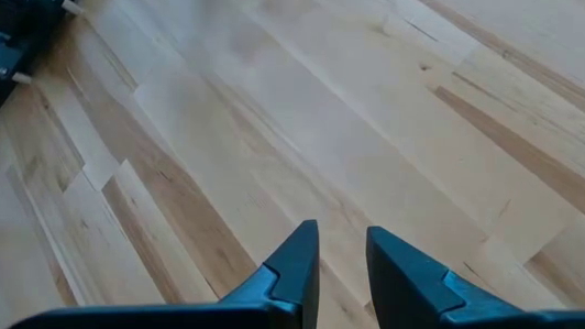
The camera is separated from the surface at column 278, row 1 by 12.1 inches.
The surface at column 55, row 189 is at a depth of 15.8 inches.
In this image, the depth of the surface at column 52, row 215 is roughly 15.5 inches.
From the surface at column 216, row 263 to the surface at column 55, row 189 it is 9.0 inches.
